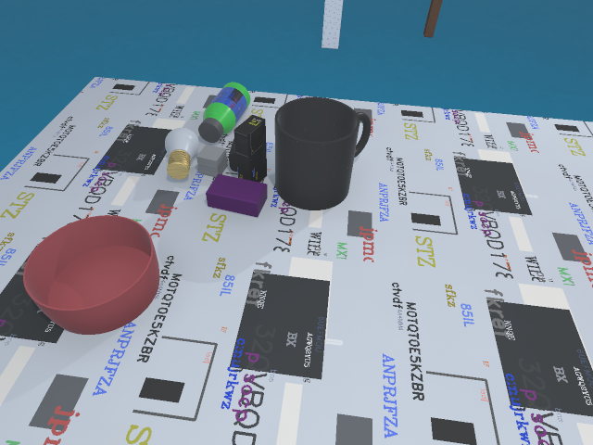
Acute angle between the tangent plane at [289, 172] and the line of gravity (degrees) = 0
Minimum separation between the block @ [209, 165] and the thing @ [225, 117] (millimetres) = 30
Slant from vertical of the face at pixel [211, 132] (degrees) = 1
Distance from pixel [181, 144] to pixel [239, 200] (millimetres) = 113
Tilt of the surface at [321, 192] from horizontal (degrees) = 90
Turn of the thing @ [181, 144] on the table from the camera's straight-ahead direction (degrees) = 7
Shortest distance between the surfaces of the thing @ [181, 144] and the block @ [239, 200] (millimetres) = 35
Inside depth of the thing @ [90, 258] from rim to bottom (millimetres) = 41
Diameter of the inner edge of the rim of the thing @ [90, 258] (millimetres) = 103
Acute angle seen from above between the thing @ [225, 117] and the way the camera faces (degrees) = 13
